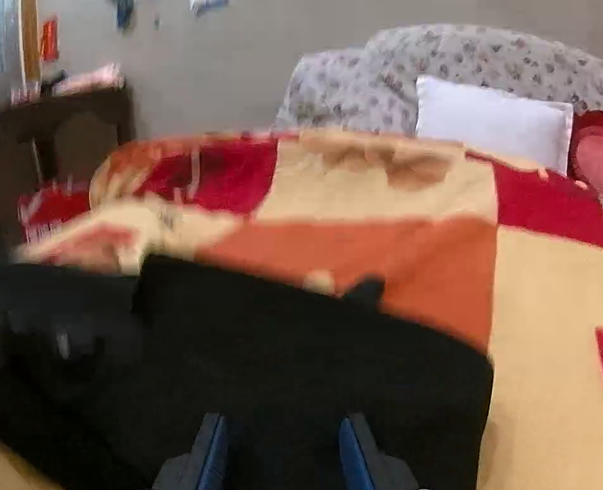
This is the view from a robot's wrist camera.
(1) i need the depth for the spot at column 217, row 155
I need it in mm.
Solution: 514
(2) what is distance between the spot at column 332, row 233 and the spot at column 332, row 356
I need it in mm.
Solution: 196
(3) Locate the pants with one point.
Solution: column 306, row 353
